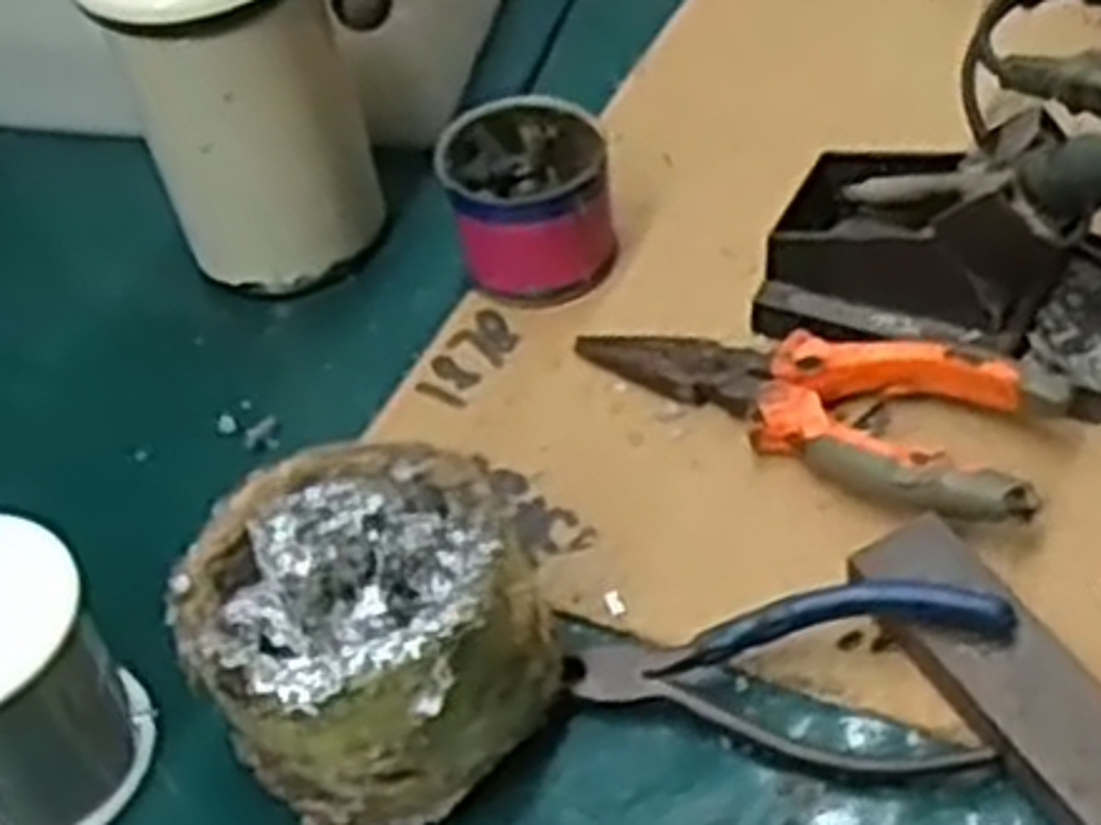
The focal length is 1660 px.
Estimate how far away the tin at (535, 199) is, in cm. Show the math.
Opposite edges: (524, 94), (524, 304)
True size ≈ 7.1 cm
Apparent size = 304 - 94 = 210 px
Depth = focal length · true size / apparent size = 1660 · 7.1 / 210 = 56.1 cm
